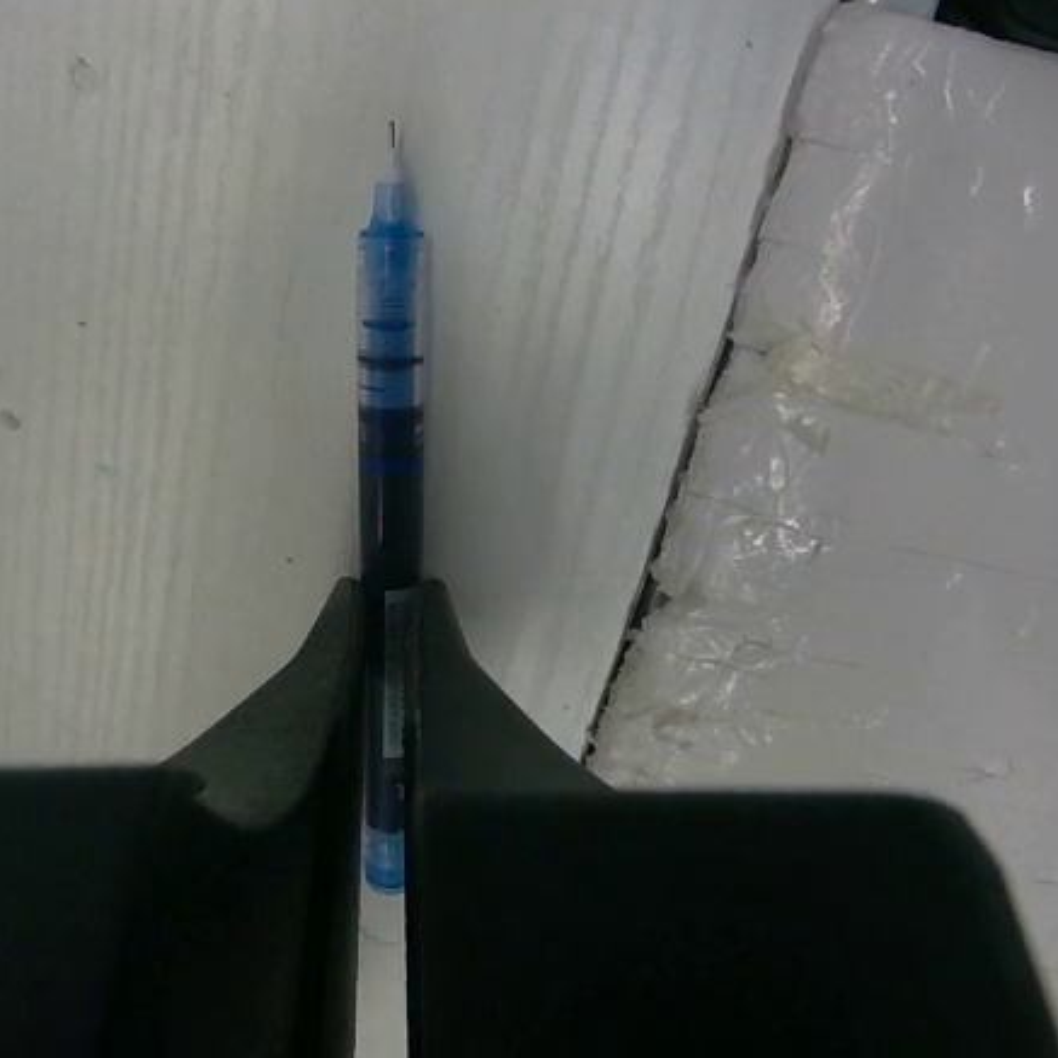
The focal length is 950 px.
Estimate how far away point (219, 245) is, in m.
0.133
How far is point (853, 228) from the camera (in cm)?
13.1
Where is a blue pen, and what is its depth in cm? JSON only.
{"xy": [393, 248], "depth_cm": 12.8}
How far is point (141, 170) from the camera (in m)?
0.129
